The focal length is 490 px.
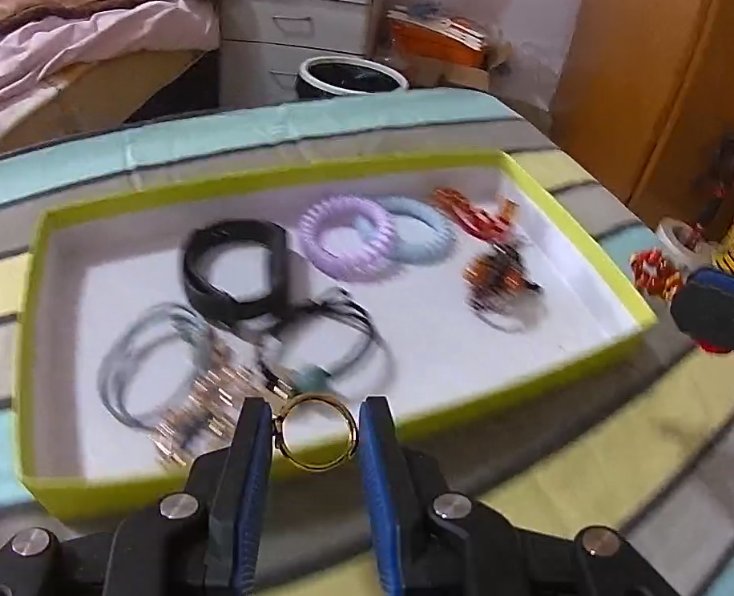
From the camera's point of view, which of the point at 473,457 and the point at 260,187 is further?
the point at 260,187

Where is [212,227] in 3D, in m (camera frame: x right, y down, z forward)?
(-0.079, -0.036, 0.241)

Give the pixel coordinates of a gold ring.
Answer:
(315,432)

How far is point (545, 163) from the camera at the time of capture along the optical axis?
0.37 metres

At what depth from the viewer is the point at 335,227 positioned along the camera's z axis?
0.27m

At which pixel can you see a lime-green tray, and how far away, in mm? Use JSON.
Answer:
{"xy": [573, 366], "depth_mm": 201}

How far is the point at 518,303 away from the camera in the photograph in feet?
0.84

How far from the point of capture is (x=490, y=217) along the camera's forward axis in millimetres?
290

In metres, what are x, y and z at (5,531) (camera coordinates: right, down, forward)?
(-0.132, 0.090, 0.132)

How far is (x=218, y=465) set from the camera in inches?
3.66

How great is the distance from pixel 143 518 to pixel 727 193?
1.08 metres

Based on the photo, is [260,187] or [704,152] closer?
[260,187]

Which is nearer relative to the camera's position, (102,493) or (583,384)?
(102,493)

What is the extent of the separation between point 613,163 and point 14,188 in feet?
3.57

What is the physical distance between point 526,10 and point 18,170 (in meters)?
1.55

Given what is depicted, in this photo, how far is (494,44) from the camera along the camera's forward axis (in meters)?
1.39

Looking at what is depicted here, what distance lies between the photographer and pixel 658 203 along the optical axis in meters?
0.87

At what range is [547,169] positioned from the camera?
14.34 inches

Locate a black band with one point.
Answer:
(236, 268)

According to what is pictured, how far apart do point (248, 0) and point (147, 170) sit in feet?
3.23
